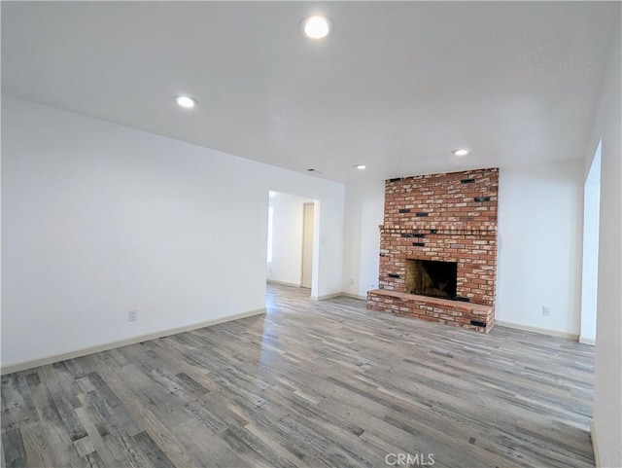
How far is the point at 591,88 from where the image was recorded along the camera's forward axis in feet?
6.88

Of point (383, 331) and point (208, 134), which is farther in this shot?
point (383, 331)

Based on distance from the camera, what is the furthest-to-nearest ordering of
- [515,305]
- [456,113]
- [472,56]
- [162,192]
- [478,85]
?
1. [515,305]
2. [162,192]
3. [456,113]
4. [478,85]
5. [472,56]

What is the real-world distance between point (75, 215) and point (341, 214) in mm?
4636

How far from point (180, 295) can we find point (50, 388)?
5.06 ft

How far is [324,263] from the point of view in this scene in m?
6.05

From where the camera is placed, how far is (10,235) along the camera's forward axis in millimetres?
2611

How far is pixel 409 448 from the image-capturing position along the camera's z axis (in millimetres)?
1845

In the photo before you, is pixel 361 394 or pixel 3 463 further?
pixel 361 394

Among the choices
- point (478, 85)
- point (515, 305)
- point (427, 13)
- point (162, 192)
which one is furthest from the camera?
point (515, 305)

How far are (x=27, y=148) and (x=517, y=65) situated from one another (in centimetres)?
396

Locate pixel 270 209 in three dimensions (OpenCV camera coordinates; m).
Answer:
(-1.09, -0.66, 8.03)

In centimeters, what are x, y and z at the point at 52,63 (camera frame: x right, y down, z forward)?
(-179, -118, 207)

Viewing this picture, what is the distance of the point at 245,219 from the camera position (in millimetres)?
4531

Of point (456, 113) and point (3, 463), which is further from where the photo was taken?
point (456, 113)

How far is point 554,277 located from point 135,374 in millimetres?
5226

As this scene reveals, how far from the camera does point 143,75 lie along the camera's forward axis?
2.18 metres

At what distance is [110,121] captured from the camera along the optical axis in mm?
3121

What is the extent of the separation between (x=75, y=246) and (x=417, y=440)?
3.43 m

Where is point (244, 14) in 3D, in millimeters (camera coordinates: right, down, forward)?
(-342, -1130, 1531)

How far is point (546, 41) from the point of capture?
1.65 m

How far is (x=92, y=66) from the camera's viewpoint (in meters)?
2.08

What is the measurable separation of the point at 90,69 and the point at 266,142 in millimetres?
1821
